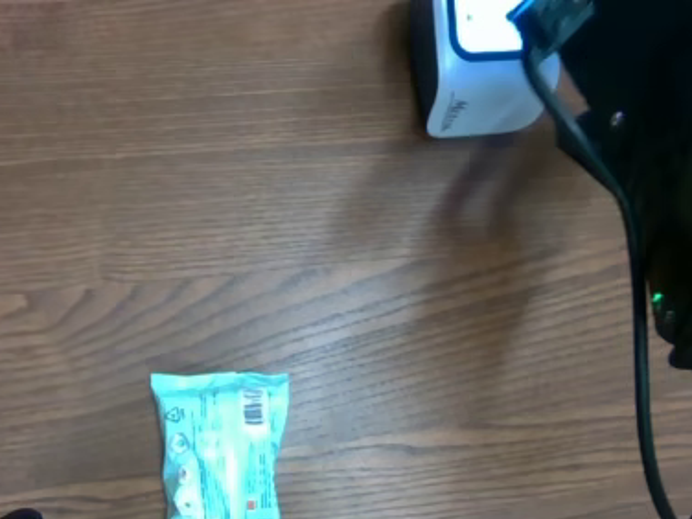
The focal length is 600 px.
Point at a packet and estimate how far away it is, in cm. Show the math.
Position in the image: (223, 411)
Edges: (164, 486), (273, 482)
Size in the image = sqrt((273 - 164)**2 + (486 - 482)**2) = 109 px
Real size ~ 6.5 cm
Distance from the camera = focal length * real size / size in the image = 600 * 6.5 / 109 = 35.8 cm
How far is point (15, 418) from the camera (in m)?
0.36
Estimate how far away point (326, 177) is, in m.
0.43
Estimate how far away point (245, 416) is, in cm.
37.3
